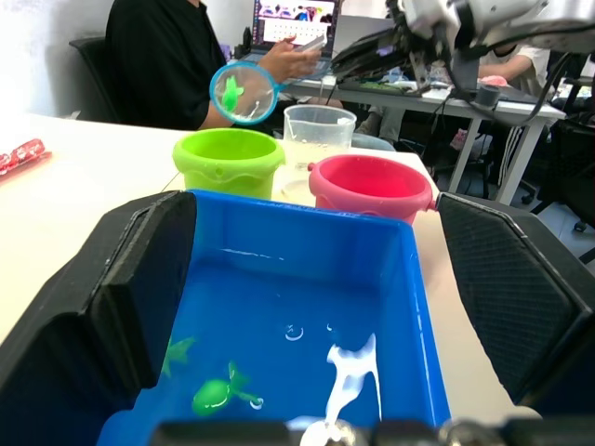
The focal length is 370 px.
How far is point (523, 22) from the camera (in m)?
0.338
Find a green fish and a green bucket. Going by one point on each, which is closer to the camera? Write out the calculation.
Green fish: at (216, 394), depth ≈ 21.1 cm
Green bucket: at (246, 169), depth ≈ 34.3 cm
Comparison: 21.1 < 34.3
Closer: green fish
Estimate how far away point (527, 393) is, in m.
0.066
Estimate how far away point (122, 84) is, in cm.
86.9
